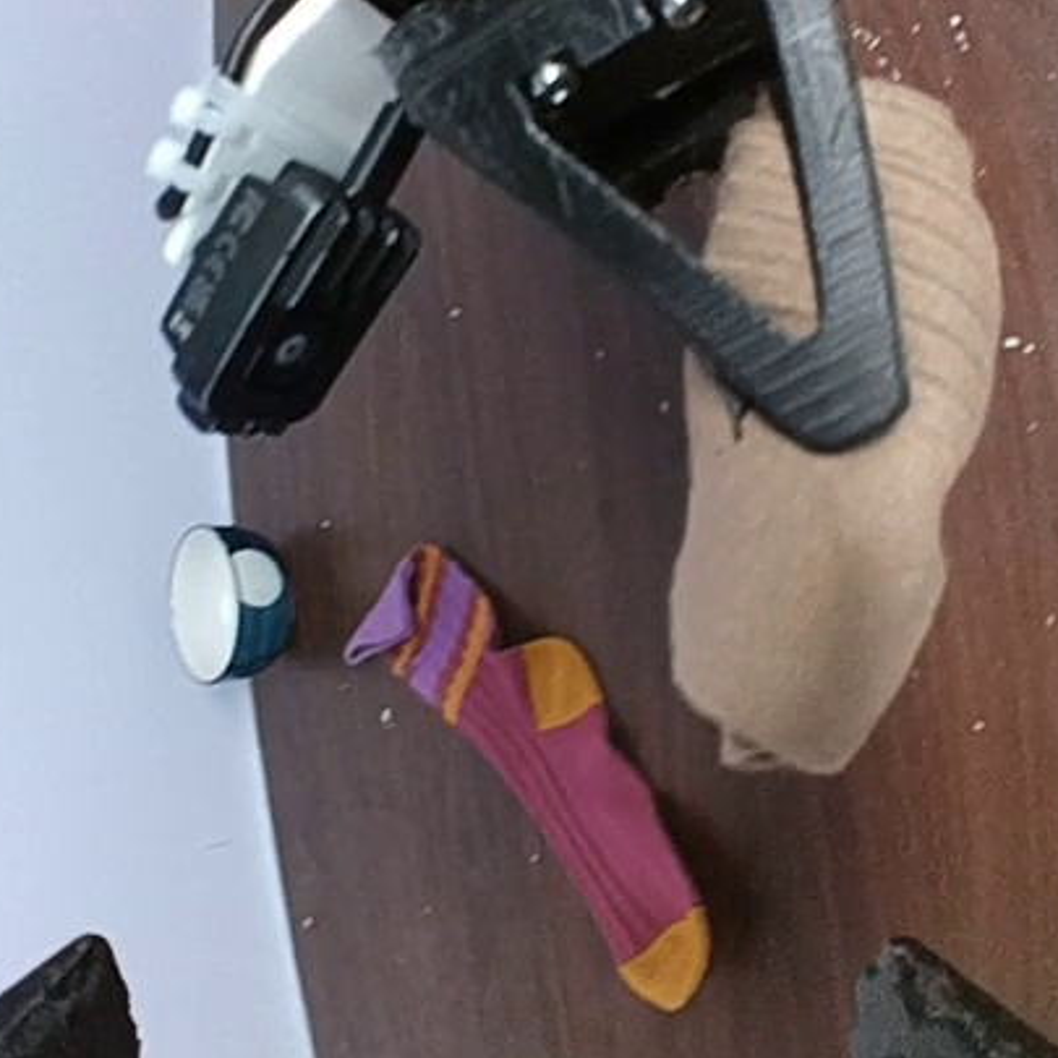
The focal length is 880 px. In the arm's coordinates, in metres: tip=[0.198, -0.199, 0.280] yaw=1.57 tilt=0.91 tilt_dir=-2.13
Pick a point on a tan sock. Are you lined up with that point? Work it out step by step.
Tan sock: pixel (808, 586)
Spot straight below the gripper: (1040, 696)
Offset right in the image ~ 0.014 m (measured in the arm's xy plane; from this camera angle, the point appears left of the landing spot)
Offset up in the image ~ 0.048 m
Image right, in the arm's axes = (cos(yaw), sin(yaw)) = (cos(1.57), sin(1.57)) = (0.001, 1.000)
Image up, in the arm's axes = (-sin(yaw), cos(yaw)) = (-1.000, 0.001)
Move = offset right * image right + offset up * image up = 0.014 * (0.001, 1.000) + 0.048 * (-1.000, 0.001) = (-0.048, 0.014) m
Goal = tip + move = (0.198, -0.199) + (-0.048, 0.014) = (0.150, -0.185) m
Length of the move = sqrt((-0.048)**2 + 0.014**2) = 0.050 m
Lined up (within 0.02 m)? 0.050 >= 0.02, so no
